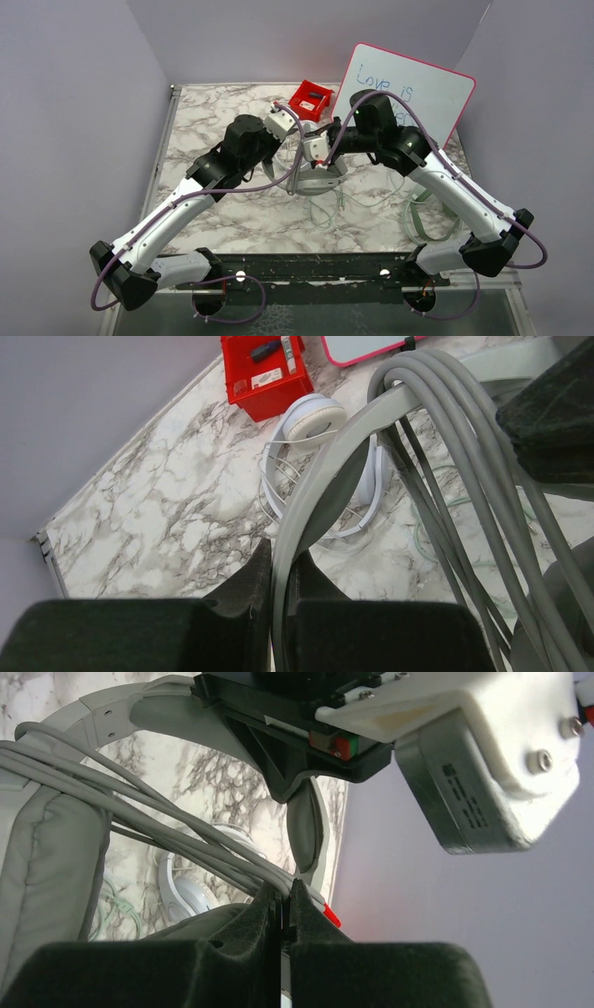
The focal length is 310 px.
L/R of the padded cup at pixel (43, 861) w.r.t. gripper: left
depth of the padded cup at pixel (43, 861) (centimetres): 13
